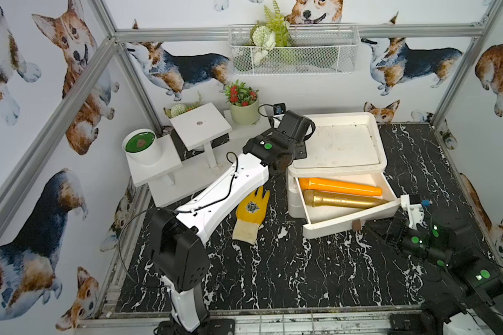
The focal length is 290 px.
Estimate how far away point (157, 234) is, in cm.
46.8
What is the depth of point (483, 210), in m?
1.008
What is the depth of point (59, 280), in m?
0.706
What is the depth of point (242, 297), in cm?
81.4
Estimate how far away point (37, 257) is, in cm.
64.5
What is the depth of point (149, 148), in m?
0.849
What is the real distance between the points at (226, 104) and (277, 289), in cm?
59.0
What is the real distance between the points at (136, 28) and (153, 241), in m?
0.755
